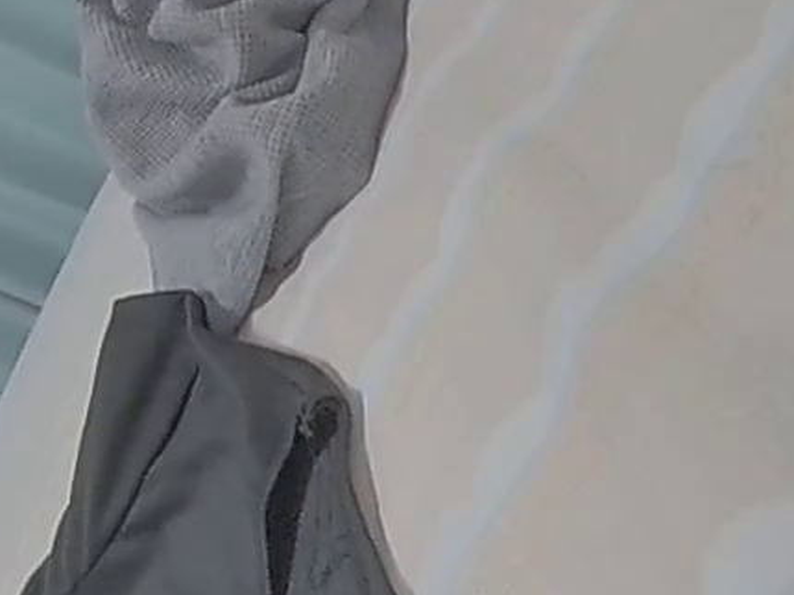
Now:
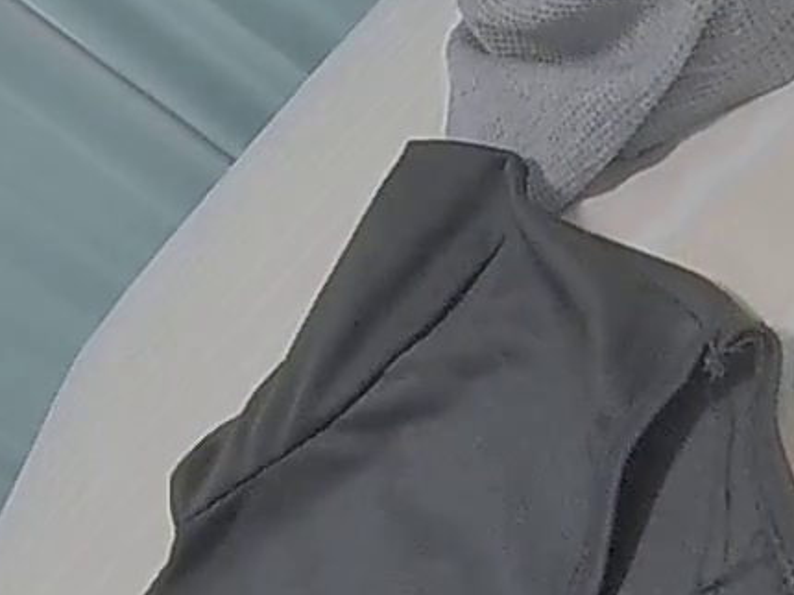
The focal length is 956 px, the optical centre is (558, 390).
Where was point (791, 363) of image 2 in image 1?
[359, 410]
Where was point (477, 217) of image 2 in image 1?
[175, 349]
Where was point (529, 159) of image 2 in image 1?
[202, 293]
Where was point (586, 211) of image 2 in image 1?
[252, 322]
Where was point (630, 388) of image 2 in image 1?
[266, 460]
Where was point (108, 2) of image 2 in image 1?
out of view
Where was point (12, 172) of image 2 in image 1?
out of view
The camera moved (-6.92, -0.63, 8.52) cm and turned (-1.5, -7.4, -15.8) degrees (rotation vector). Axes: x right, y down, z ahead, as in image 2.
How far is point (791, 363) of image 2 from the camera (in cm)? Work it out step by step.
In image 1: (359, 410)
Lens distortion: small
Corrected for the turn = (359, 410) rotated by (1.5, 7.4, 15.8) degrees = (489, 348)
Shift in x = 489 − 791 = -302 px
Pixels from centre = 489 − 558 = -69 px
Depth = (focal length × move right − pixels from centre × move ahead) / shift = (956 × (-6.92) − (-69) × 8.52) / (-302) = (-6615.52 − (-587.88)) / (-302) = -6027.64 / (-302) = 20.0 cm
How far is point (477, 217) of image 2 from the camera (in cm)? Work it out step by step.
In image 1: (175, 349)
Lens distortion: too large to triangulate
Estimated depth ≈ 31.2 cm
